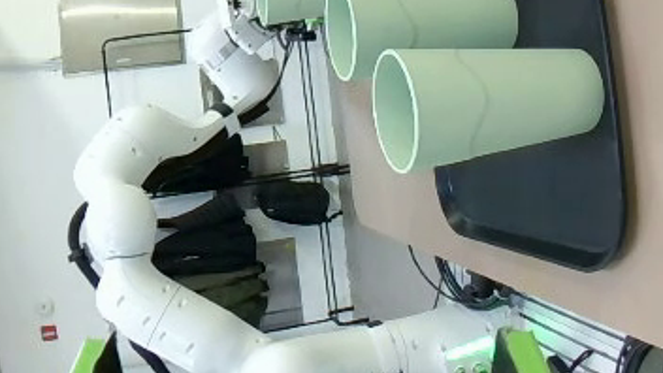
Looking at the gripper camera image, is the cup narrower than 3 centimeters? (Y/N)
=> N
For reaching the tray near x=547, y=200, does the cup go up or down in the picture?
=> down
answer left or right: which way must the cup move to be horizontally centred in the image?
=> left
Which lateral direction should the tray near x=547, y=200 be displaced in so that it is horizontally centred in the frame, the camera remaining stationary?
=> left
